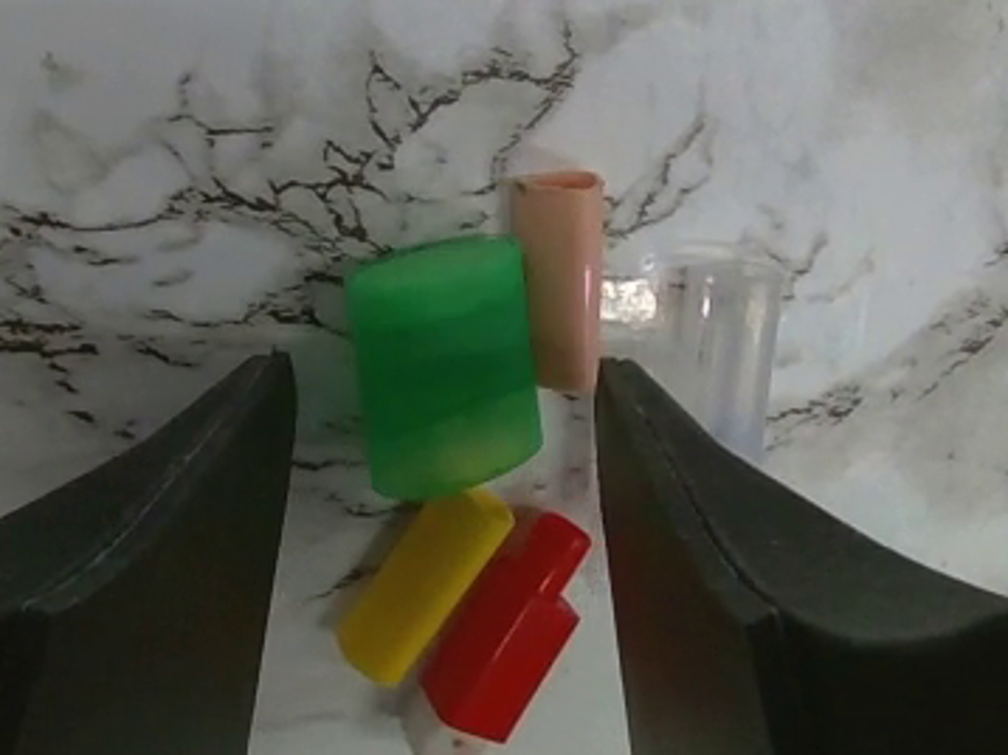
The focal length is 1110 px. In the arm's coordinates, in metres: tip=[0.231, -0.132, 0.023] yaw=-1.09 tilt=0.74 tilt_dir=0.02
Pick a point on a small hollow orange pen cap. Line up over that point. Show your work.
Small hollow orange pen cap: pixel (556, 209)
Spot straight below the gripper: (444, 383)
Gap right in the image ≈ 0.018 m
Gap up in the image ≈ 0.021 m
Image right, in the arm's axes = (cos(yaw), sin(yaw)) = (cos(-1.09), sin(-1.09)) = (0.462, -0.887)
Image up, in the arm's axes = (-sin(yaw), cos(yaw)) = (0.887, 0.462)
Move = gap right * image right + gap up * image up = 0.018 * (0.462, -0.887) + 0.021 * (0.887, 0.462) = (0.027, -0.006) m
New position = tip + move = (0.231, -0.132) + (0.027, -0.006) = (0.258, -0.138) m
Length of the move = sqrt(0.027^2 + (-0.006)^2) = 0.028 m
Lined up before moving (within 0.02 m)? 0.028 >= 0.02, so no
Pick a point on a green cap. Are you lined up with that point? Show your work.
Green cap: pixel (437, 314)
Spot straight below the gripper: (444, 383)
Gap right in the image ≈ -0.002 m
Gap up in the image ≈ 0.010 m
Image right, in the arm's axes = (cos(yaw), sin(yaw)) = (cos(-1.09), sin(-1.09)) = (0.462, -0.887)
Image up, in the arm's axes = (-sin(yaw), cos(yaw)) = (0.887, 0.462)
Move = gap right * image right + gap up * image up = -0.002 * (0.462, -0.887) + 0.010 * (0.887, 0.462) = (0.008, 0.006) m
New position = tip + move = (0.231, -0.132) + (0.008, 0.006) = (0.239, -0.126) m
Length of the move = sqrt(0.008^2 + 0.006^2) = 0.010 m
Lined up (within 0.02 m)? 0.010 < 0.02, so yes
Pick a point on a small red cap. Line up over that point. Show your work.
Small red cap: pixel (513, 626)
Spot straight below the gripper: (444, 383)
Gap right in the image ≈ 0.010 m
Gap up in the image ≈ -0.040 m
Image right, in the arm's axes = (cos(yaw), sin(yaw)) = (cos(-1.09), sin(-1.09)) = (0.462, -0.887)
Image up, in the arm's axes = (-sin(yaw), cos(yaw)) = (0.887, 0.462)
Move = gap right * image right + gap up * image up = 0.010 * (0.462, -0.887) + (-0.040) * (0.887, 0.462) = (-0.031, -0.027) m
New position = tip + move = (0.231, -0.132) + (-0.031, -0.027) = (0.200, -0.159) m
Length of the move = sqrt((-0.031)^2 + (-0.027)^2) = 0.041 m
Lined up before moving (within 0.02 m)? 0.041 >= 0.02, so no
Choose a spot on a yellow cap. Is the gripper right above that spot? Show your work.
Yellow cap: pixel (457, 533)
Spot straight below the gripper: (444, 383)
Gap right in the image ≈ 0.002 m
Gap up in the image ≈ -0.025 m
Image right, in the arm's axes = (cos(yaw), sin(yaw)) = (cos(-1.09), sin(-1.09)) = (0.462, -0.887)
Image up, in the arm's axes = (-sin(yaw), cos(yaw)) = (0.887, 0.462)
Move = gap right * image right + gap up * image up = 0.002 * (0.462, -0.887) + (-0.025) * (0.887, 0.462) = (-0.021, -0.013) m
New position = tip + move = (0.231, -0.132) + (-0.021, -0.013) = (0.210, -0.145) m
Length of the move = sqrt((-0.021)^2 + (-0.013)^2) = 0.025 m
Lined up (within 0.02 m)? 0.025 >= 0.02, so no
